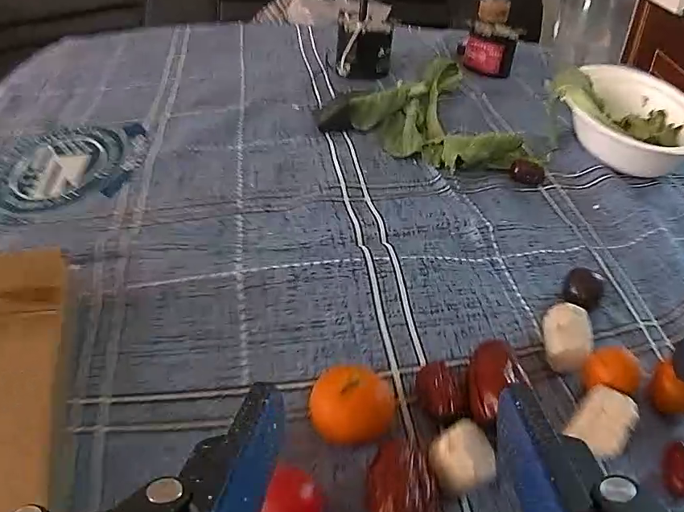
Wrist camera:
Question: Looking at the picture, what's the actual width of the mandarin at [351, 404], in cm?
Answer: 4

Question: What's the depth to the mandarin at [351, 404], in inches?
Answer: 8

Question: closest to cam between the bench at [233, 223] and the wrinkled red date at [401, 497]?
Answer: wrinkled red date

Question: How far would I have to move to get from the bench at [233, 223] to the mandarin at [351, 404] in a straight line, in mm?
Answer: 158

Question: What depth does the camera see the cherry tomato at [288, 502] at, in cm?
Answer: 16

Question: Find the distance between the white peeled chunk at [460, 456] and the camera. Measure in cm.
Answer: 18

